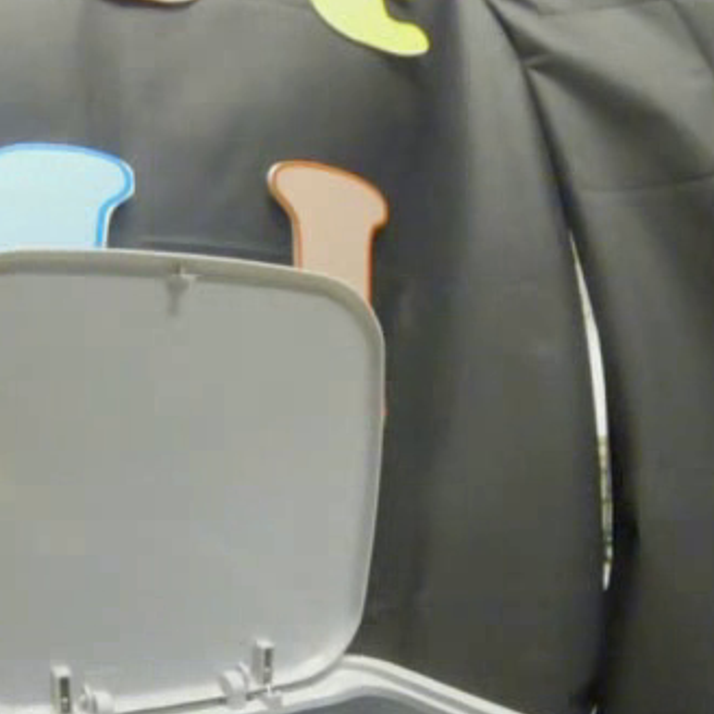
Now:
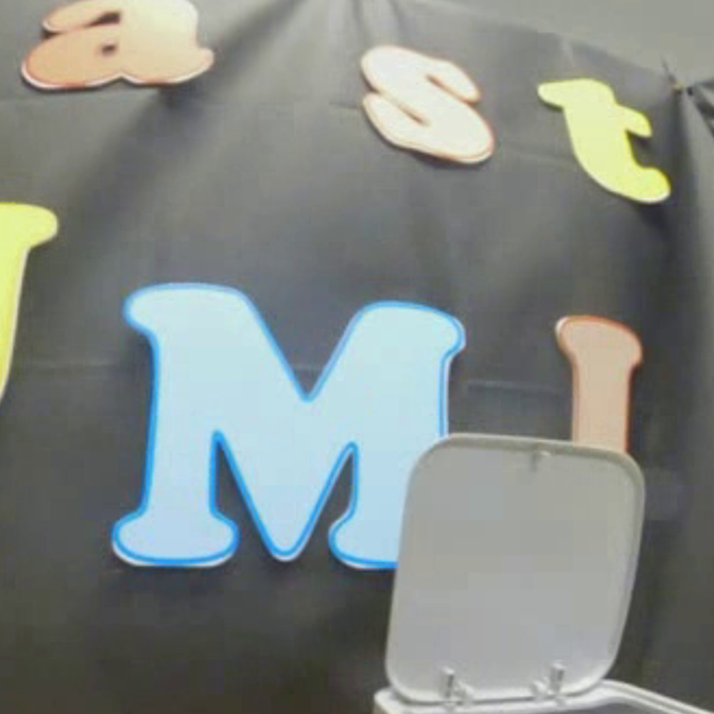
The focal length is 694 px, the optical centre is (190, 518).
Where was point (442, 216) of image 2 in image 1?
[122, 55]
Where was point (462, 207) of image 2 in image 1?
[151, 46]
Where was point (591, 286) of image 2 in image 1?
[319, 134]
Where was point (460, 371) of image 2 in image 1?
[126, 225]
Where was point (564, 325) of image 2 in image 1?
[279, 172]
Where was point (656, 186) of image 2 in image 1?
[412, 41]
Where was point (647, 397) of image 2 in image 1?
[395, 263]
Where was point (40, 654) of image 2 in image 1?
out of view
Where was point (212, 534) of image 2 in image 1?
out of view
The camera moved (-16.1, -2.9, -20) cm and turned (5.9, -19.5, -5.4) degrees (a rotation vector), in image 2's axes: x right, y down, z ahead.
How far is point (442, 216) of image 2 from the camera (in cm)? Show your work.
Same point in image 1: (122, 55)
Lens distortion: too large to triangulate
Depth by eye ≈ 81.9 cm
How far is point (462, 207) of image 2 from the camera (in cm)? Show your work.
Same point in image 1: (151, 46)
Lens distortion: too large to triangulate
Depth by eye ≈ 82.6 cm
